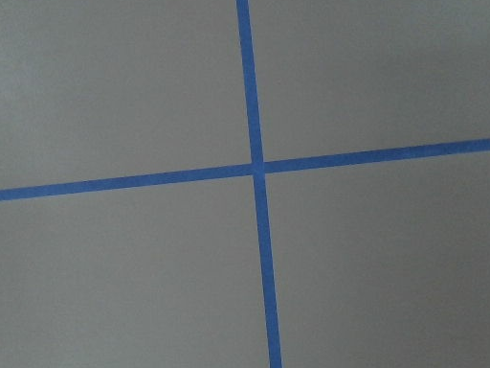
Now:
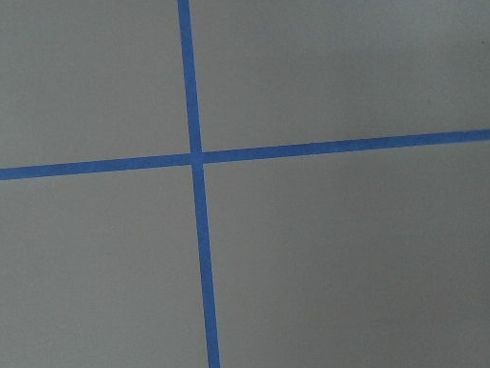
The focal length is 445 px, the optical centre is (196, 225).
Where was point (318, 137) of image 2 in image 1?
[386, 143]
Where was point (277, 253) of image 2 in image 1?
[342, 265]
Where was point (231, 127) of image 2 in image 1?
[293, 136]
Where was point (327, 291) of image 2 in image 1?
[397, 306]
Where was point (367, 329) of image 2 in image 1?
[441, 346]
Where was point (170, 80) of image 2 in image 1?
[230, 89]
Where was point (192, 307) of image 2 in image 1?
[254, 320]
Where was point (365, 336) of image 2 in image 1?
[439, 354]
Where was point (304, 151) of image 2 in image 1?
[372, 159]
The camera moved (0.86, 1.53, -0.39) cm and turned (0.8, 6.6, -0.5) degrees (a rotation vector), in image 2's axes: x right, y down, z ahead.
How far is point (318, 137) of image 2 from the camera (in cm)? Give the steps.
In image 1: (386, 143)
Lens distortion: small
With the camera's turn undone = (386, 143) rotated by (-0.8, -6.6, 0.5) degrees = (328, 154)
Shift in y = 154 - 137 = 17 px
Pixels from centre = 154 - 225 = -71 px
Depth = (focal length * move down - pixels from centre * move ahead) / shift = (445 * 1.53 - (-71) * (-0.39)) / 17 = (680.85 - 27.69) / 17 = 653.16 / 17 = 38.4 cm
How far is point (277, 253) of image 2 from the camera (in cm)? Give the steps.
In image 1: (342, 265)
Lens distortion: small
With the camera's turn undone = (342, 265) rotated by (-0.8, -6.6, 0.5) degrees = (287, 271)
Shift in y = 271 - 253 = 18 px
Pixels from centre = 271 - 225 = 46 px
Depth = (focal length * move down - pixels from centre * move ahead) / shift = (445 * 1.53 - 46 * (-0.39)) / 18 = (680.85 - (-17.94)) / 18 = 698.79 / 18 = 38.8 cm
